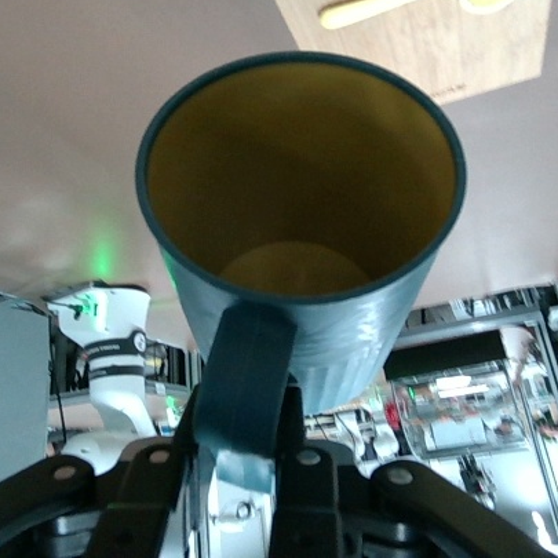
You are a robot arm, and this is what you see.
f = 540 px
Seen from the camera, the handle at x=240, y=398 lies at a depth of 11.5 cm.
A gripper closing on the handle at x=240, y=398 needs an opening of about 1.8 cm.
